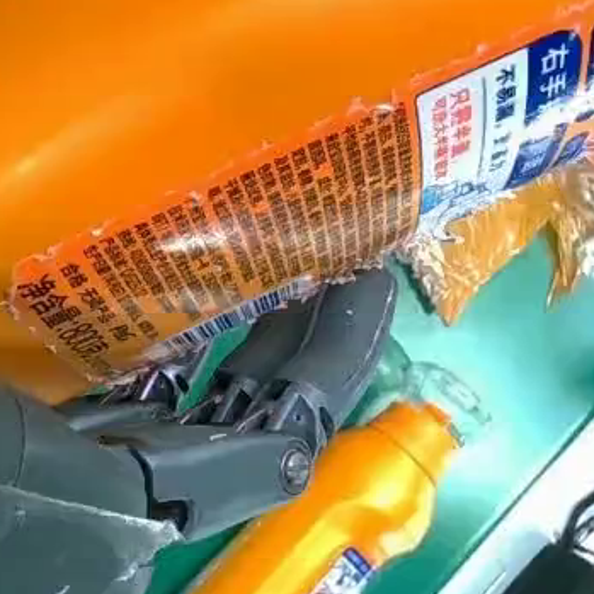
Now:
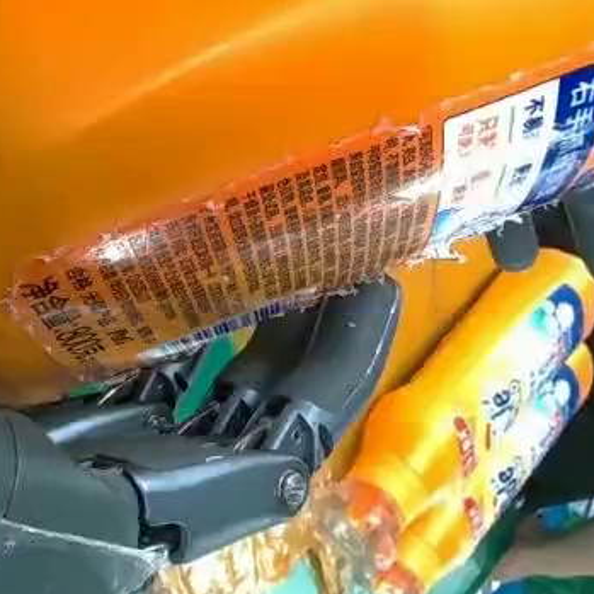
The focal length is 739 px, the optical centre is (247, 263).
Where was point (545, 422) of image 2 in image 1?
out of view
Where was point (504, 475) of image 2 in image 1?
out of view
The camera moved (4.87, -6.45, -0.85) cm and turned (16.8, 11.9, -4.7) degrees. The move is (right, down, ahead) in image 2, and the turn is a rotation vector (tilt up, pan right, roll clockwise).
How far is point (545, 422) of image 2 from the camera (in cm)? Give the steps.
In image 1: out of view, so can't triangulate
Estimated depth ~ 56.9 cm
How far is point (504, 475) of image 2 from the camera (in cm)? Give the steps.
In image 1: out of view, so can't triangulate
Estimated depth ~ 55.2 cm
